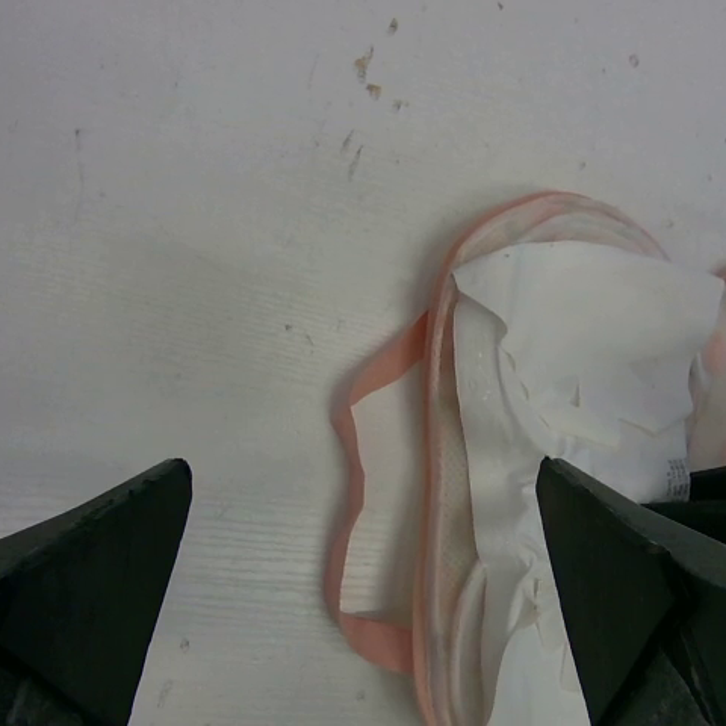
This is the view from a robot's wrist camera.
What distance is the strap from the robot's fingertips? about 0.188 m
